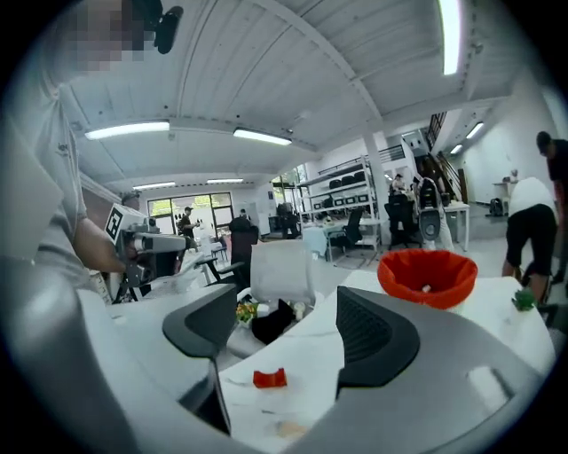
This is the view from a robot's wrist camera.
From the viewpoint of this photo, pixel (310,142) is 327.4cm away.
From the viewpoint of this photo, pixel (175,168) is 285.9cm away.
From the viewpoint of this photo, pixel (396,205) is 194.0cm away.
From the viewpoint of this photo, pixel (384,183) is 249.4cm away.
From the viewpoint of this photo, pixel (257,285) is 89.2cm away.
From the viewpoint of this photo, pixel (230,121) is 195.2cm away.
